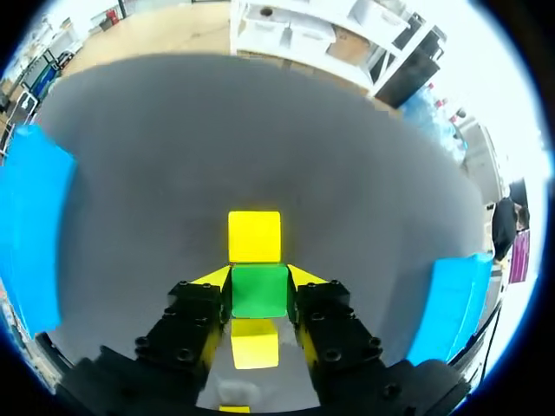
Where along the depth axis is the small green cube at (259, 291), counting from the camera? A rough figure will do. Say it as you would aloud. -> Ten centimetres.
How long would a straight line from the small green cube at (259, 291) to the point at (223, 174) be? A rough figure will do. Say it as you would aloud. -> Nine centimetres.
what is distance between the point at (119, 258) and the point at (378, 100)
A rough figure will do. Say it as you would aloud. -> One hundred seventy-eight centimetres.
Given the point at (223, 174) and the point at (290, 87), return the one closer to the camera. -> The point at (223, 174).
